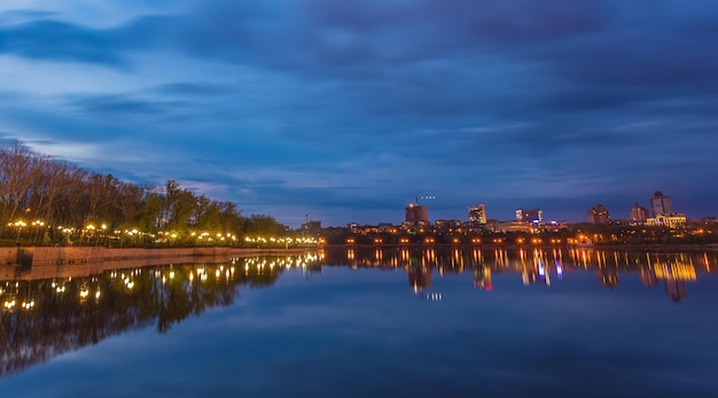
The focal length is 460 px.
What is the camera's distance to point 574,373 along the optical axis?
10719mm

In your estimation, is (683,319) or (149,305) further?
(149,305)

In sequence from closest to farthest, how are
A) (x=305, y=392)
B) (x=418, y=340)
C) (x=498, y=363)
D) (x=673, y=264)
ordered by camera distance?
(x=305, y=392) → (x=498, y=363) → (x=418, y=340) → (x=673, y=264)

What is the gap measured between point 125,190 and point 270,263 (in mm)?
25909

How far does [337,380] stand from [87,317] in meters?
12.9

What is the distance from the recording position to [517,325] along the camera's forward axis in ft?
54.4

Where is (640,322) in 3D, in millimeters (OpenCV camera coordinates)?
(10300, 4531, 16750)

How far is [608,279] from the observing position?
112 ft

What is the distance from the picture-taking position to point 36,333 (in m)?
15.3

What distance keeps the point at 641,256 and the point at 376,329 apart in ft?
235

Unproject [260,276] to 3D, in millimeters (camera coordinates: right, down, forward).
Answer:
(-8667, 6893, 40469)

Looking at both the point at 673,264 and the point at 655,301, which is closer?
the point at 655,301

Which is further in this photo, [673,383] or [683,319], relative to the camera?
[683,319]

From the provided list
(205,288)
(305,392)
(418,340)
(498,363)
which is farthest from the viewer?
(205,288)

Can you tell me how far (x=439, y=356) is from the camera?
12438 millimetres

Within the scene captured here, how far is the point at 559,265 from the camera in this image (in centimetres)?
5266

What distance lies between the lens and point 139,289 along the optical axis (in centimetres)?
2853

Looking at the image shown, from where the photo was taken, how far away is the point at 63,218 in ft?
216

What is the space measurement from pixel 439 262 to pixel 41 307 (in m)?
51.0

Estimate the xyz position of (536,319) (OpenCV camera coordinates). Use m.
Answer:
(6.86, 4.66, 17.73)

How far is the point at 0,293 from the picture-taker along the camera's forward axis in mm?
25047

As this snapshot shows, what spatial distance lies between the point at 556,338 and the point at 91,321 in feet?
54.7

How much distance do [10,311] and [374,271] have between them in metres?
32.6
